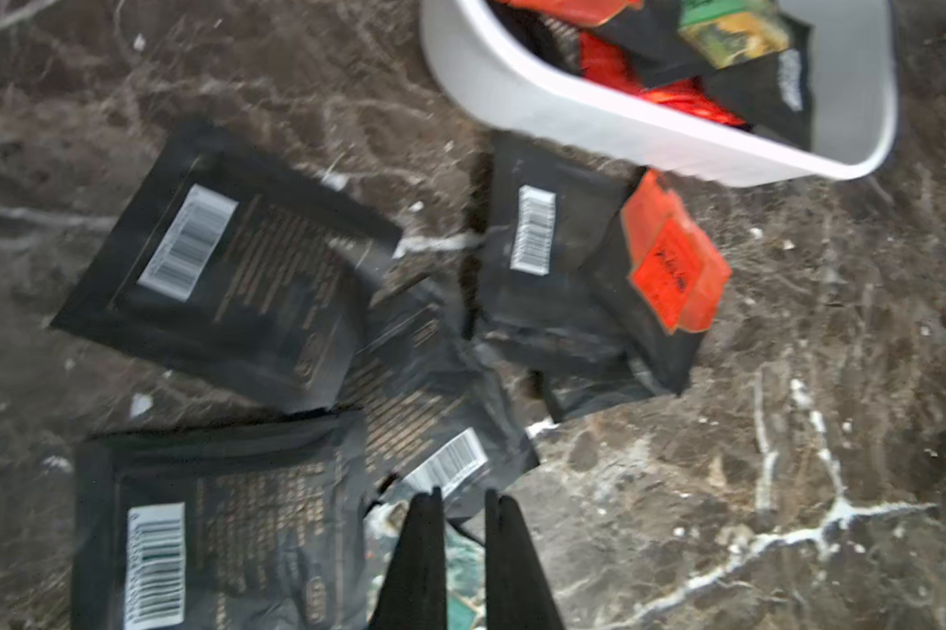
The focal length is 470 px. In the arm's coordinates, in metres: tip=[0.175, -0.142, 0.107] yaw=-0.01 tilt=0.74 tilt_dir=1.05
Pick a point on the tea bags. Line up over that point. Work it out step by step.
Tea bags: pixel (228, 273)
Where the gripper would land: (380, 431)
Error right in the image ≈ -0.056 m
Error up in the image ≈ 0.054 m
Image right, in the arm's axes = (cos(yaw), sin(yaw)) = (cos(-0.01), sin(-0.01)) = (1.000, -0.010)
Image up, in the arm's axes = (-sin(yaw), cos(yaw)) = (0.010, 1.000)
Move = error right × image right + error up × image up = -0.056 × (1.000, -0.010) + 0.054 × (0.010, 1.000) = (-0.055, 0.055) m
Goal = tip + move = (0.175, -0.142) + (-0.055, 0.055) = (0.120, -0.087) m
Length of the move = √((-0.055)² + 0.055²) = 0.078 m
Lined up to begin with (within 0.02 m)? 0.078 ≥ 0.02, so no
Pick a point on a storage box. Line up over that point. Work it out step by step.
Storage box: pixel (544, 90)
Where the gripper would land: (380, 431)
Error right in the image ≈ 0.040 m
Error up in the image ≈ 0.112 m
Image right, in the arm's axes = (cos(yaw), sin(yaw)) = (cos(-0.01), sin(-0.01)) = (1.000, -0.010)
Image up, in the arm's axes = (-sin(yaw), cos(yaw)) = (0.010, 1.000)
Move = error right × image right + error up × image up = 0.040 × (1.000, -0.010) + 0.112 × (0.010, 1.000) = (0.041, 0.112) m
Goal = tip + move = (0.175, -0.142) + (0.041, 0.112) = (0.216, -0.030) m
Length of the move = √(0.041² + 0.112²) = 0.119 m
Lined up to begin with (within 0.02 m)? 0.119 ≥ 0.02, so no
